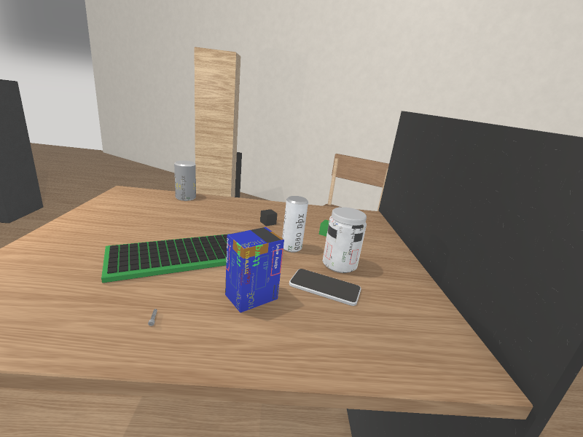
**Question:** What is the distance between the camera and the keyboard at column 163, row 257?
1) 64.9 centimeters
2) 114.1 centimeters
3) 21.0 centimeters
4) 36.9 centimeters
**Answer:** 1)

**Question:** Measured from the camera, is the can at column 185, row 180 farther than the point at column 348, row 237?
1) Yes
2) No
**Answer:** 1)

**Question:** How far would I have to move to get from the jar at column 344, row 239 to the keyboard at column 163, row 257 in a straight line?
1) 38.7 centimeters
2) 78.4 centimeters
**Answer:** 1)

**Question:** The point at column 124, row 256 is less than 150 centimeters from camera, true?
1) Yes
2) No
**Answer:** 1)

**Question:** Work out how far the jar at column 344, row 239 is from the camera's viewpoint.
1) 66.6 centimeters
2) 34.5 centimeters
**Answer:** 1)

